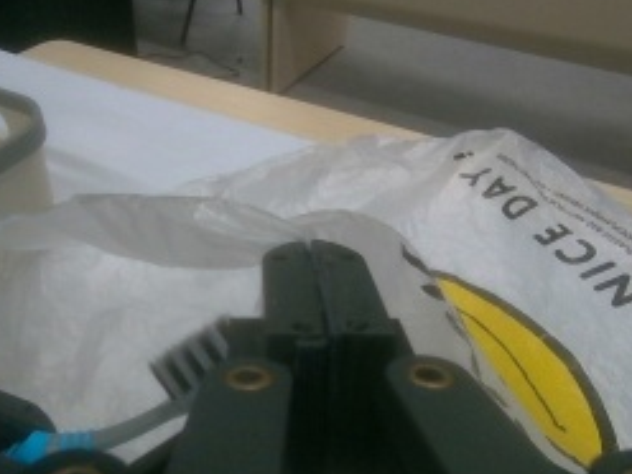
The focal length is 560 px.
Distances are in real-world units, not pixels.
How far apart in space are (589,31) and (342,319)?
1.656 meters

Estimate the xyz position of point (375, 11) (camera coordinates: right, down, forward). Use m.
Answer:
(0.174, -0.675, 1.699)

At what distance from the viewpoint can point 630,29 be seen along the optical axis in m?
1.451

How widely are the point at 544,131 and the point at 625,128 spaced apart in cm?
29.3

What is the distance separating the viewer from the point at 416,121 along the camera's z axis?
1953mm

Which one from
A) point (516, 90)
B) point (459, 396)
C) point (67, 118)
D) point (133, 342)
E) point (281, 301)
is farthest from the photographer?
point (516, 90)

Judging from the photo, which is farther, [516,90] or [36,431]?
[516,90]

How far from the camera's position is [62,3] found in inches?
50.62

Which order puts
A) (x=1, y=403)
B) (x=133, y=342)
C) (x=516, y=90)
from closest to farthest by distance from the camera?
(x=1, y=403)
(x=133, y=342)
(x=516, y=90)

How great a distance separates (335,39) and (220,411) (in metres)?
2.363

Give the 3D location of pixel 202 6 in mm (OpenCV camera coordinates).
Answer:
(-532, -1073, 2555)

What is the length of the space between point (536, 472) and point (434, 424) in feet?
0.035

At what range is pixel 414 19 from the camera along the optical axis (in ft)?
5.460

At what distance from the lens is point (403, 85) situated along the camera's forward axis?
214.4 cm

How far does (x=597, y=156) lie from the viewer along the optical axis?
73.51 inches

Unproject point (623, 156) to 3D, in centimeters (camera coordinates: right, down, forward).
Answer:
(97.3, -25.5, 187.8)

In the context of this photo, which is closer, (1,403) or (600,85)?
(1,403)

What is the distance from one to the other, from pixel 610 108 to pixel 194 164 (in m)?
2.081

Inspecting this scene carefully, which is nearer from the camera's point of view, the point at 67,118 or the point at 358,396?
the point at 358,396

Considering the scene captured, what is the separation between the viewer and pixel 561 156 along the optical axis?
1.851m

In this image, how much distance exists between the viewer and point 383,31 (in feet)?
8.297

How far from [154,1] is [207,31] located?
449mm

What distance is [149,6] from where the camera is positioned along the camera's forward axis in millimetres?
2516
